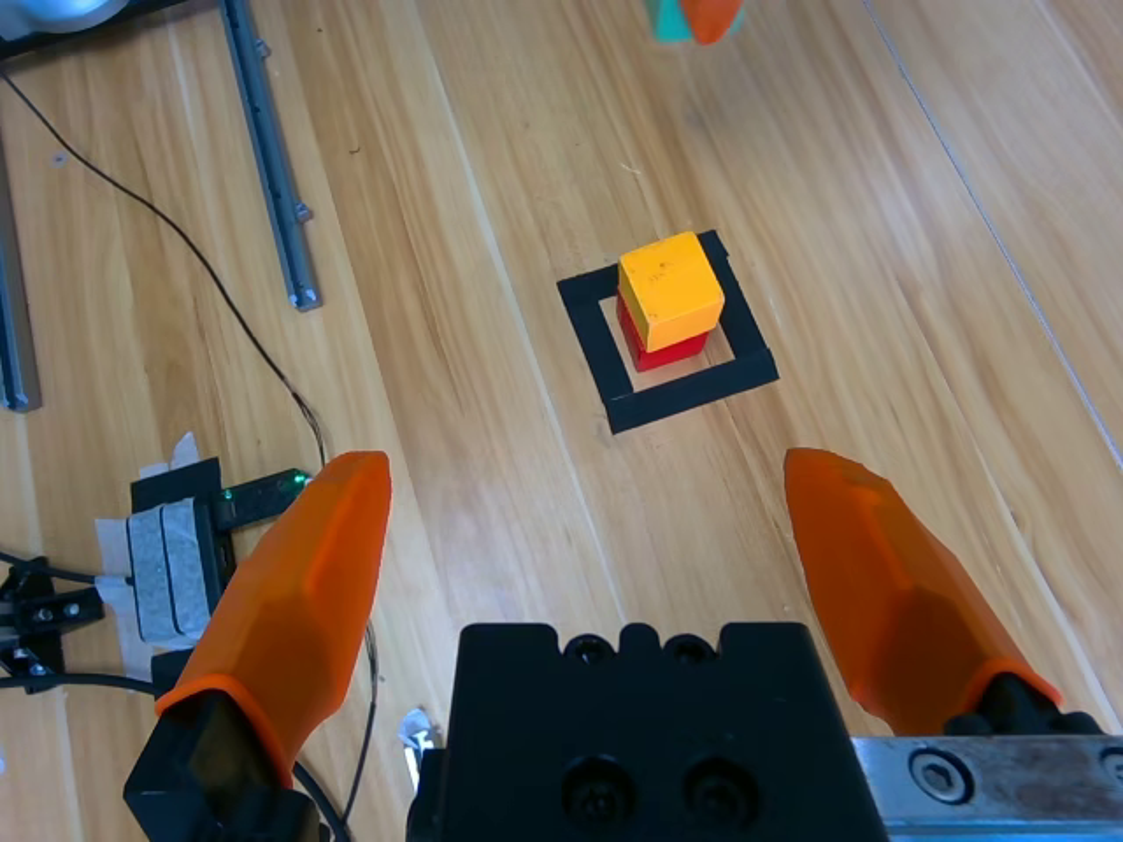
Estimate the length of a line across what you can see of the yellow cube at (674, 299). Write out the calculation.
Physical size ≈ 5.0 cm
Opposite edges: (653, 245), (690, 338)
Apparent size = sqrt((690 - 653)^2 + (338 - 245)^2) = 100 px
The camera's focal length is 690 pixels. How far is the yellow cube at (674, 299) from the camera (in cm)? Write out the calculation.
Depth = focal length * physical size / apparent size = 690 * 5.0 / 100 = 34.5 cm
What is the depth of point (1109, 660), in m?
0.35
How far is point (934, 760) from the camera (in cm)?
7.4
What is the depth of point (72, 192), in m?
0.46
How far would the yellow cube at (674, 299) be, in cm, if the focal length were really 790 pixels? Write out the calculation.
Depth = focal length * physical size / apparent size = 790 * 5.0 / 100 = 39.5 cm
